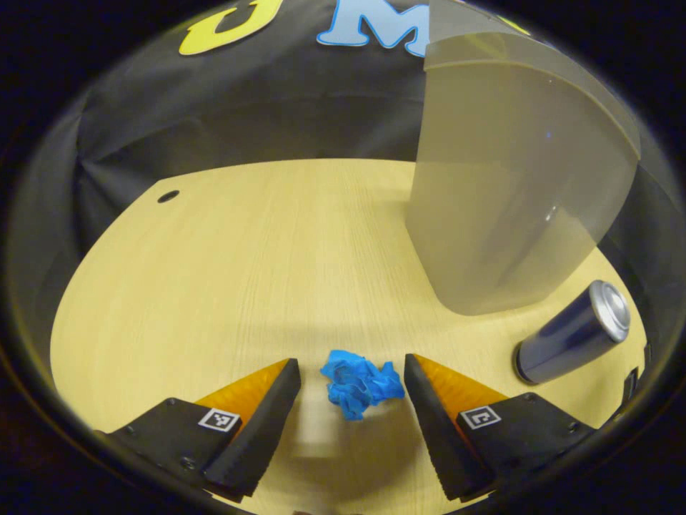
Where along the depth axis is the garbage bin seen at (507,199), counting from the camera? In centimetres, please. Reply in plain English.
The distance from the camera to the garbage bin seen at (507,199) is 11 cm.
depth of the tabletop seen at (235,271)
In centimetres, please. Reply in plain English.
Along the camera's viewing axis, the tabletop seen at (235,271) is 23 cm out.
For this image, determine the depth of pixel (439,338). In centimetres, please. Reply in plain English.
The estimated depth of pixel (439,338) from the camera is 18 cm.
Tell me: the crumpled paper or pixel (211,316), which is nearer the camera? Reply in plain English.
The crumpled paper and pixel (211,316) differ in depth, and the closer of them is the crumpled paper.
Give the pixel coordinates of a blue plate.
I don't see a blue plate.
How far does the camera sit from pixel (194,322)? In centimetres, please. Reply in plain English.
Pixel (194,322) lies at roughly 18 cm from the camera.
